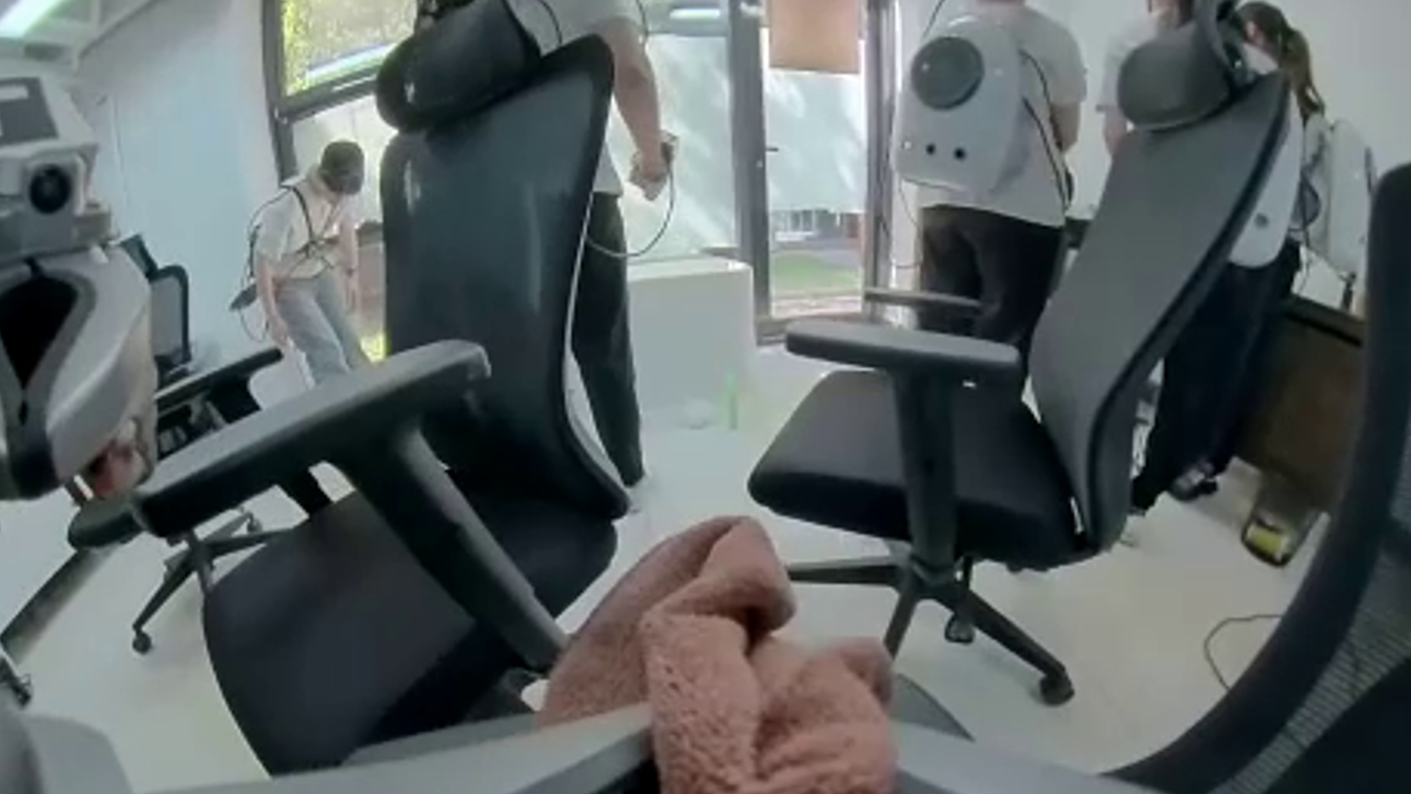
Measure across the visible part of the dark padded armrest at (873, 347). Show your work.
Actual size: about 23.2 cm
Opposite edges: (788, 334), (1023, 370)
Size in the image = sqrt((1023 - 788)^2 + (370 - 334)^2) = 238 px
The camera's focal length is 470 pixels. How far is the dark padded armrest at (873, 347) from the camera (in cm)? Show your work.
Distance = focal length * actual size / size in the image = 470 * 23.2 / 238 = 45.8 cm
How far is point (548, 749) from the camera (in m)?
0.07
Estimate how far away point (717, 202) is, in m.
2.54
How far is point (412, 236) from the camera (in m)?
0.58
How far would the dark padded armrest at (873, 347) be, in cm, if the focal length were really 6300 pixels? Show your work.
Distance = focal length * actual size / size in the image = 6300 * 23.2 / 238 = 614.1 cm
